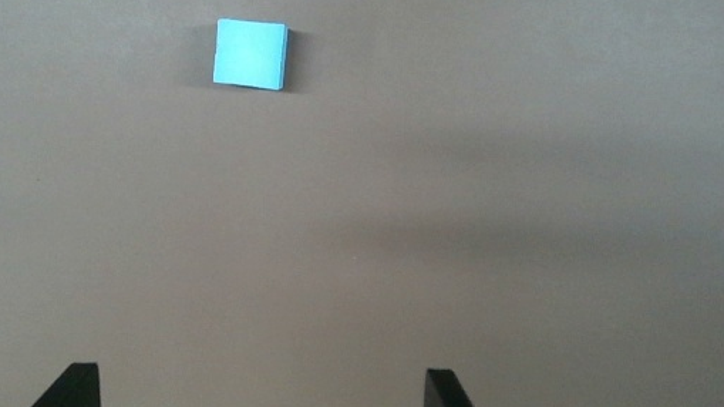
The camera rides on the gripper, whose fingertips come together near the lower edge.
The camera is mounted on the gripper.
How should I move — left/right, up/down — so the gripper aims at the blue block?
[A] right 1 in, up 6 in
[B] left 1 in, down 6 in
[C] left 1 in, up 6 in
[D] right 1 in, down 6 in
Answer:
[C] left 1 in, up 6 in
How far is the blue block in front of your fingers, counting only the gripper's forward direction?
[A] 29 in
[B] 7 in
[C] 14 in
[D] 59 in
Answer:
[C] 14 in
